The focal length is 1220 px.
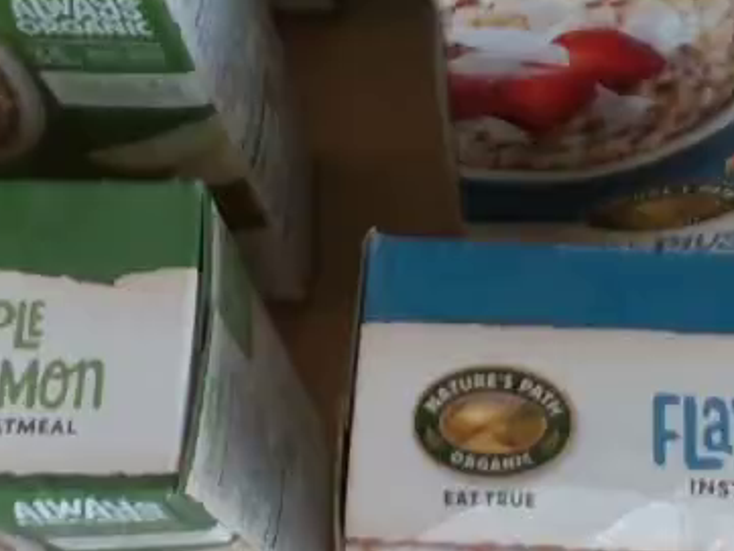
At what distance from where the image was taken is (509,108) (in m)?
0.307

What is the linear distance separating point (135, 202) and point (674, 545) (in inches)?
4.89

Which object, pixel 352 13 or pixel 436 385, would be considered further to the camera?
pixel 352 13

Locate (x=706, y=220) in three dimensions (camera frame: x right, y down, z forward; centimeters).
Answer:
(10.4, -1.7, 37.3)

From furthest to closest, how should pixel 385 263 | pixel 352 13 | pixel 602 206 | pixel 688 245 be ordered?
pixel 352 13 > pixel 688 245 > pixel 602 206 > pixel 385 263

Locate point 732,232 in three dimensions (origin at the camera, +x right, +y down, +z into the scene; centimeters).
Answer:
(11.5, -1.4, 38.3)

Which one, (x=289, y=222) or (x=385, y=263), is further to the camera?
(x=289, y=222)

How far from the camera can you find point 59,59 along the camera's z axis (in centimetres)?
29.9

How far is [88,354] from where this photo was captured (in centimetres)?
23.9

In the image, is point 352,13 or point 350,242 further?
point 352,13

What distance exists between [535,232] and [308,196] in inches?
4.07

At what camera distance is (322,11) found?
1.623ft

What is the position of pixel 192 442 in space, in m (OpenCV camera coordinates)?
(-0.033, 0.032, 0.233)

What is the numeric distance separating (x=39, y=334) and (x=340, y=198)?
0.234 m

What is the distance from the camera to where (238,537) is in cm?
27.7

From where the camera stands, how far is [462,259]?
23.8 centimetres

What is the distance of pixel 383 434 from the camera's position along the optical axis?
22.6cm

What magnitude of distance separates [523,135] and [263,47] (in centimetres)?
9.6

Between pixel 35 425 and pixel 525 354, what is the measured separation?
9.3cm

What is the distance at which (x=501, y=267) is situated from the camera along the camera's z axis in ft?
0.774

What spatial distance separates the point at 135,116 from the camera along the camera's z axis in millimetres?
319

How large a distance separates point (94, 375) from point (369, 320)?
0.053 m

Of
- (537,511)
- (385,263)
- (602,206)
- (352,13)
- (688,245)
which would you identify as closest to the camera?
(537,511)
